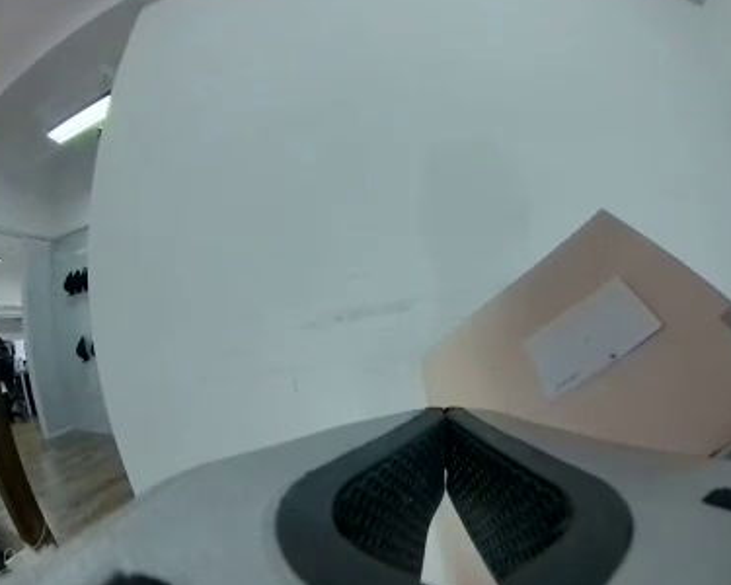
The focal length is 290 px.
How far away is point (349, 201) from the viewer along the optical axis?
556 millimetres

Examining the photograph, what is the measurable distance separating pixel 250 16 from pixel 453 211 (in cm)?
77.5

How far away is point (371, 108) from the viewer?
55.5 centimetres

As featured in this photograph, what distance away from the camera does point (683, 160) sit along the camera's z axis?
44.2cm

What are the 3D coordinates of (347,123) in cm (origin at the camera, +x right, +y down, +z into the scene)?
(-4.9, -34.5, 56.1)

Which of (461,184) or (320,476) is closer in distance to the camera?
(320,476)

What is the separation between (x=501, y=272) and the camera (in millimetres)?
513

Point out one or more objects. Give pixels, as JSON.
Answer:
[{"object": "sheet", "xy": [655, 353]}]

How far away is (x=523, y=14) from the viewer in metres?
0.51

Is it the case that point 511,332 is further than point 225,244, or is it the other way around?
point 225,244

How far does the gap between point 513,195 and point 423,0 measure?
590 mm

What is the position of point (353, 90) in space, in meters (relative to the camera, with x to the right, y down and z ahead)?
(-0.044, -0.431, 0.562)

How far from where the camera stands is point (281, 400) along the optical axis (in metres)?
0.57

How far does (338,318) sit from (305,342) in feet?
0.26

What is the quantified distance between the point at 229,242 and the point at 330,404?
0.37 meters

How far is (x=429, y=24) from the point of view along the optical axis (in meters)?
0.54

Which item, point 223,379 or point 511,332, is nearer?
point 511,332

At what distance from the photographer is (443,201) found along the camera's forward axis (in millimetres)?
531
